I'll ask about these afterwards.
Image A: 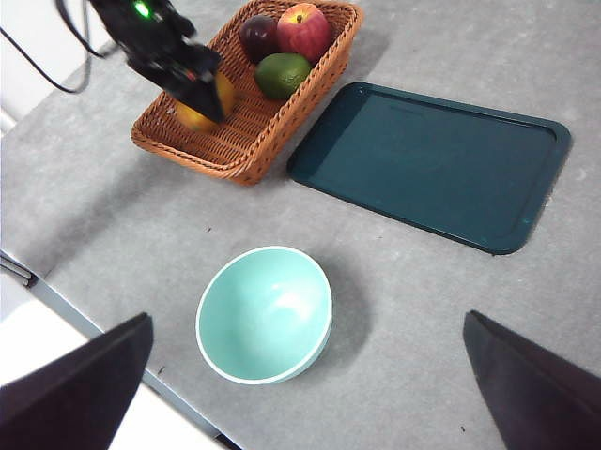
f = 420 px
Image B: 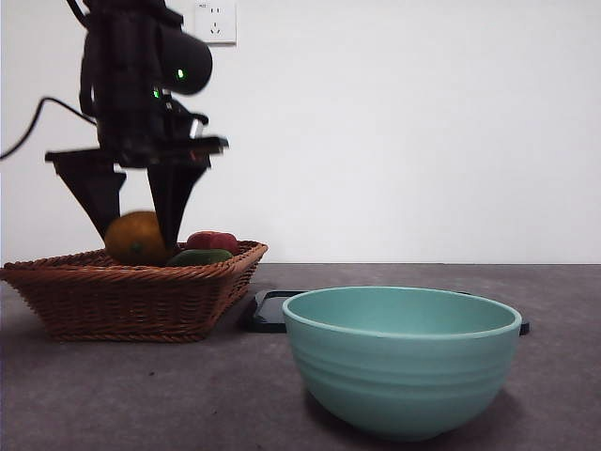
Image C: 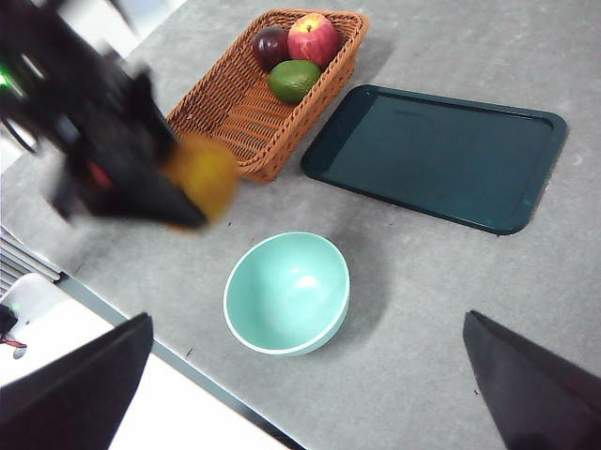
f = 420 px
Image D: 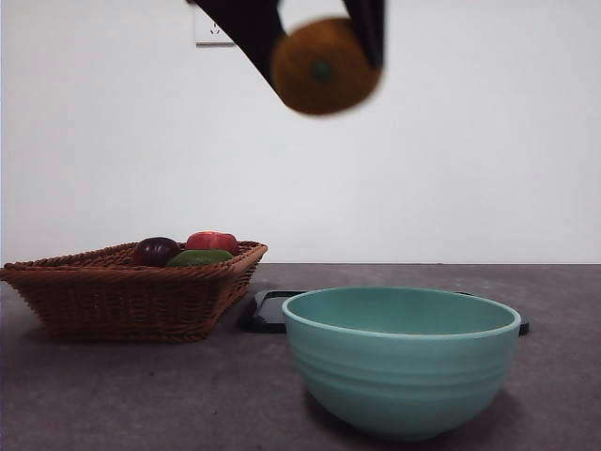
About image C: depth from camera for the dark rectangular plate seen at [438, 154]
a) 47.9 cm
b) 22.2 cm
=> a
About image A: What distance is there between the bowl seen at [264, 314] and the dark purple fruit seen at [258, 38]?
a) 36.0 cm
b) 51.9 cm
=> a
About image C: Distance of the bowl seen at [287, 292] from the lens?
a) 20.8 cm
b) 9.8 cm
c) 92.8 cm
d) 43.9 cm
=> d
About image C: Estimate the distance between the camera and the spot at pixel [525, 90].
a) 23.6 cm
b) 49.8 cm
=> b
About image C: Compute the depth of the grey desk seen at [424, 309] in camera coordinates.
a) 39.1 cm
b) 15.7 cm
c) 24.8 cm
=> a
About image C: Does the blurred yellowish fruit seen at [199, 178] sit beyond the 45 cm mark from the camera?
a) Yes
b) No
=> b
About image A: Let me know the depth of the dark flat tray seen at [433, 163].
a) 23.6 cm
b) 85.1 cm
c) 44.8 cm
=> c
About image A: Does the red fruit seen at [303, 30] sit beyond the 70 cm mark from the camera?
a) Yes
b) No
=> b
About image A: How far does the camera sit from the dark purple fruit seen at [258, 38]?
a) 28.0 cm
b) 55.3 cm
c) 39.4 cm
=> b
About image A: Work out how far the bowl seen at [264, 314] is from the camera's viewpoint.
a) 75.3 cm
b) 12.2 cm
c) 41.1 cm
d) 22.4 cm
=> c
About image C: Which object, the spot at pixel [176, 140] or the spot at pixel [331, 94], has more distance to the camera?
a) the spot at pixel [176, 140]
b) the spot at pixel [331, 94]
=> b
